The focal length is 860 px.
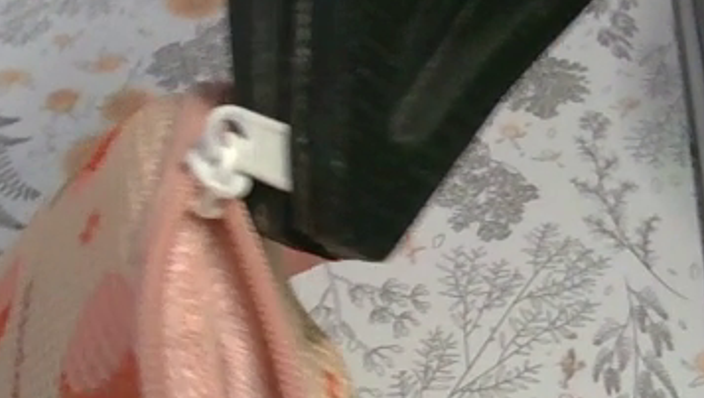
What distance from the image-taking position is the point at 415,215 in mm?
114

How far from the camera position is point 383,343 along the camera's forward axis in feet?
1.269

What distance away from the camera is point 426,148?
0.113 meters

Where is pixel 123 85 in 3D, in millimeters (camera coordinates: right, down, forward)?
(-134, -67, 510)

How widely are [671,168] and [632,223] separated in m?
0.048

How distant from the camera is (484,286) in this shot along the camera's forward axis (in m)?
0.405

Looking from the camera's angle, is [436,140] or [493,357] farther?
[493,357]

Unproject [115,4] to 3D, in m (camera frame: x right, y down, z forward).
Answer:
(-0.154, -0.127, 0.564)

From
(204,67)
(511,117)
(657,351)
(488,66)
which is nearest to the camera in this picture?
(488,66)

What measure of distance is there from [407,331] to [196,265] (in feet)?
0.981

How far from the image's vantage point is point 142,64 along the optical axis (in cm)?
52.2

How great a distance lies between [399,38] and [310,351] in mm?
40

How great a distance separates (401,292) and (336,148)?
306mm

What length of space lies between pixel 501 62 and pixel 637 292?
0.307 metres

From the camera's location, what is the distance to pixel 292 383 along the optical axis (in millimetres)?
96

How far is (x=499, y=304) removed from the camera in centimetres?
39.7

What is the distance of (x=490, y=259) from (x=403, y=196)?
31.0cm

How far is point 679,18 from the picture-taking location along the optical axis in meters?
0.532

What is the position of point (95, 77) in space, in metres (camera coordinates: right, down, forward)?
(-0.152, -0.073, 0.516)

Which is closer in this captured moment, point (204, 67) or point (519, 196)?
point (519, 196)

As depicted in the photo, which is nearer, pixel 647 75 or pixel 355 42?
pixel 355 42

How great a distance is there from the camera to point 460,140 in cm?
11.7

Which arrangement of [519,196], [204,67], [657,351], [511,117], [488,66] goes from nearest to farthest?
[488,66]
[657,351]
[519,196]
[511,117]
[204,67]
